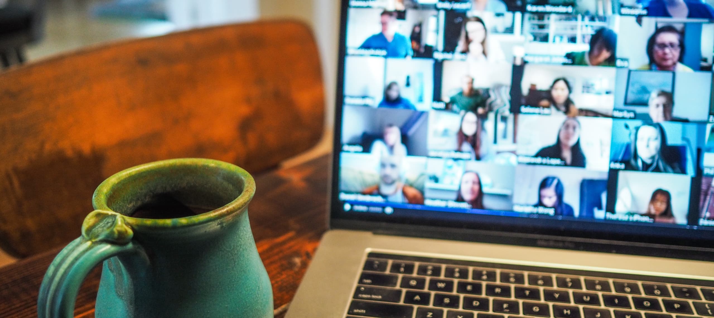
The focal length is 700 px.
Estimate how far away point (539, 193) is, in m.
0.505
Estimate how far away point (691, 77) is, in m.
0.483
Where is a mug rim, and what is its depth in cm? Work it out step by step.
Location: (179, 221)
Endpoints: (92, 196), (255, 191)
Size in the image = √((255 − 92)² + (196 − 191)²) = 163 px
Physical size ≈ 8.4 cm
Distance from the camera = focal length × physical size / size in the image = 700 × 8.4 / 163 = 36.1 cm
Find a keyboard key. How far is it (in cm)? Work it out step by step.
Location: (378, 294)
Endpoints: (355, 292), (400, 296)
Size in the image = √((400 − 355)² + (296 − 292)²) = 45 px
Physical size ≈ 3.0 cm
Distance from the camera = focal length × physical size / size in the image = 700 × 3.0 / 45 = 46.7 cm
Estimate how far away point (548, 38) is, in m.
0.495
